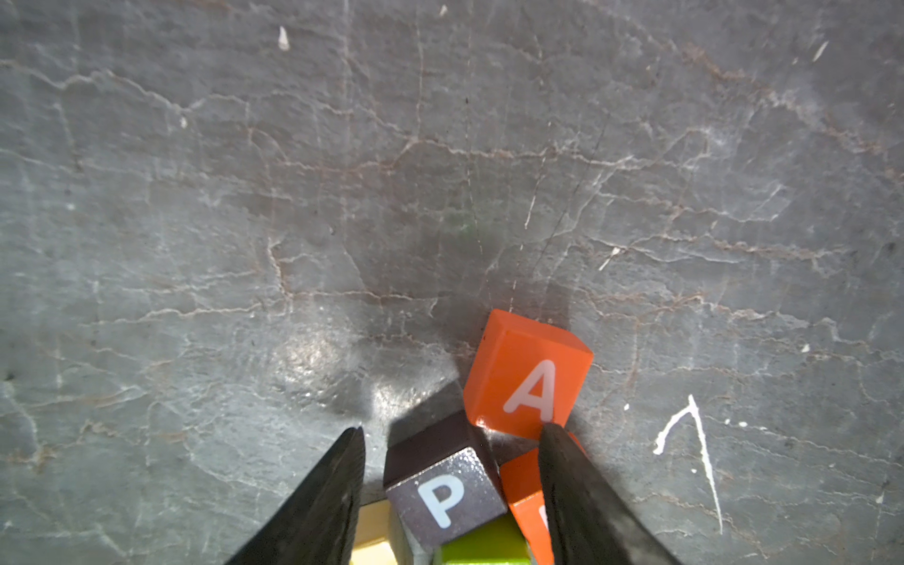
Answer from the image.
[request] Is the direct distance between the white letter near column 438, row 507 and the gripper's fingertips over 1 centimeter? Reply YES or NO.
[reply] YES
[request] Is the block near column 440, row 473 within reach for the gripper fingertips if they can only go 2 centimeters in a straight line? Reply YES or NO.
[reply] YES
[request] Say the cube near column 494, row 544 slides left. Does it end up farther from the gripper? Reply YES or NO.
[reply] NO
[request] I need the gripper to get closer to the cube near column 494, row 544. In the image, should it go down or up?
[reply] down
